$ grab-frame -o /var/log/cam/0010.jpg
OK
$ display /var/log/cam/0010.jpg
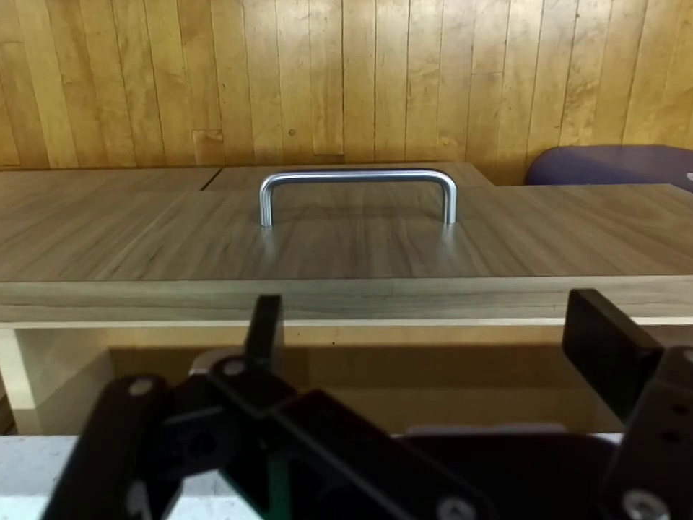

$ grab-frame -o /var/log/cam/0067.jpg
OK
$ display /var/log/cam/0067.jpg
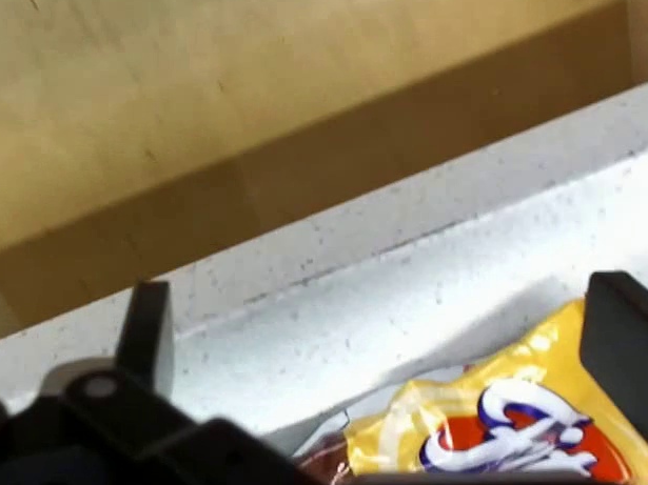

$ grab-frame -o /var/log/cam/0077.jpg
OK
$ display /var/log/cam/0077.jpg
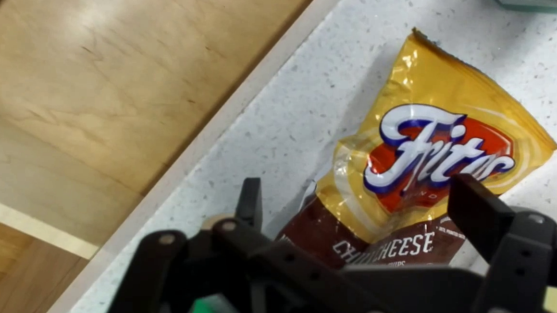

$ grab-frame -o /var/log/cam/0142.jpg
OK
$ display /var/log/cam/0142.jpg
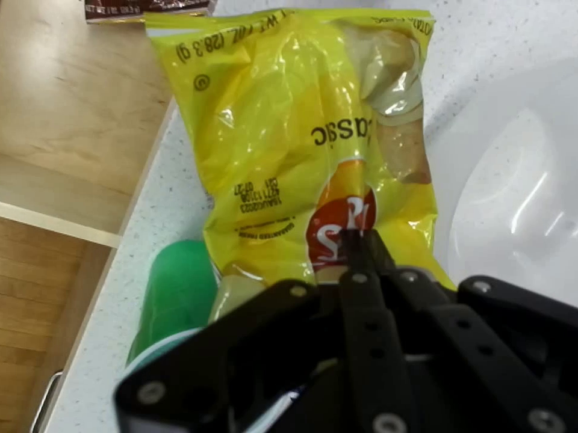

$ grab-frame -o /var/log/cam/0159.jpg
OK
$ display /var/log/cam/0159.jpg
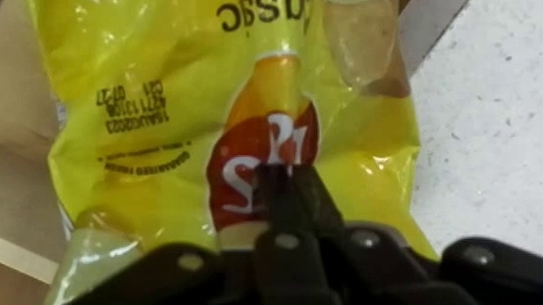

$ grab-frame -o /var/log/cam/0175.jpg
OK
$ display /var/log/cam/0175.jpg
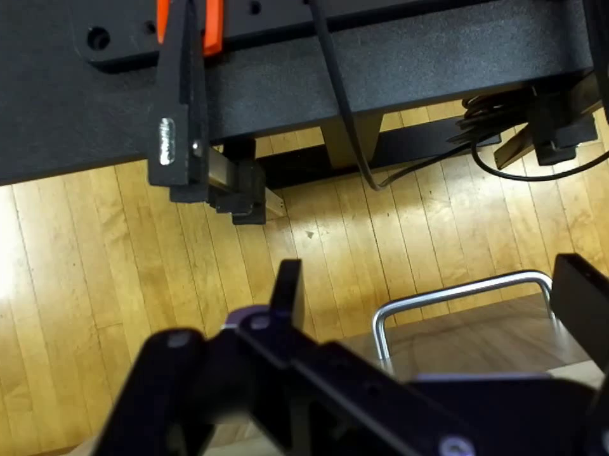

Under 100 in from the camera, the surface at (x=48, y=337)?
yes
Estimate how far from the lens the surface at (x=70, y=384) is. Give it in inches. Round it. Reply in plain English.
Seen from the camera, the surface at (x=70, y=384) lies at a depth of 41 in.
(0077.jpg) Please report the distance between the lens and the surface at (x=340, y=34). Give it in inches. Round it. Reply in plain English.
Seen from the camera, the surface at (x=340, y=34) lies at a depth of 6 in.
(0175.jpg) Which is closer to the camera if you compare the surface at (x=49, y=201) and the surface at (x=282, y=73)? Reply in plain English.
From the camera's viewpoint, the closer of the surface at (x=49, y=201) and the surface at (x=282, y=73) is the surface at (x=282, y=73).
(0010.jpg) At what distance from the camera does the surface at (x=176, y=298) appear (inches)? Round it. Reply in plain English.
From where the picture was taken, the surface at (x=176, y=298) is about 9 in away.
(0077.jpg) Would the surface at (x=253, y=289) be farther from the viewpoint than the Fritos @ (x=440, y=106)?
no
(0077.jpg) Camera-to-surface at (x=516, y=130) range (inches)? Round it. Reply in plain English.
Seen from the camera, the surface at (x=516, y=130) lies at a depth of 7 in.
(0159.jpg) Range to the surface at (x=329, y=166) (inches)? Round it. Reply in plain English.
From the lens, the surface at (x=329, y=166) is about 7 in away.
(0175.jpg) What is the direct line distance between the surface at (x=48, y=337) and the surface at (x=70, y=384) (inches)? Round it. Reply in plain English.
The distance from the surface at (x=48, y=337) to the surface at (x=70, y=384) is 4 in.
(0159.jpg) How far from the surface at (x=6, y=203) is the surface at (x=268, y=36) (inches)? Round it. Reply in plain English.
Straight-line distance, the surface at (x=268, y=36) to the surface at (x=6, y=203): 9 in.
